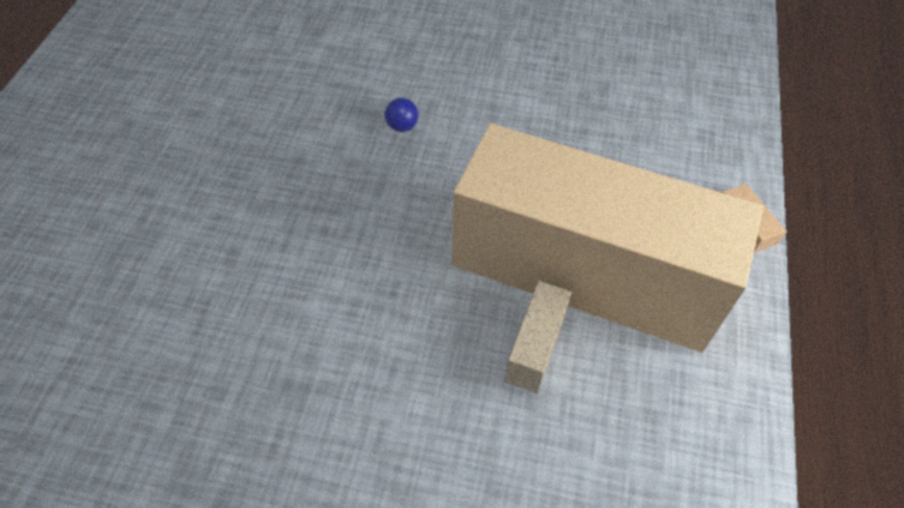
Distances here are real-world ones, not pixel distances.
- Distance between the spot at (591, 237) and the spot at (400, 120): 0.30m
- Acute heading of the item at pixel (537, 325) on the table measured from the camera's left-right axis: 69°
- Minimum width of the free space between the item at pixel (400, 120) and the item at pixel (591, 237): 0.12m
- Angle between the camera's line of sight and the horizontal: 56°
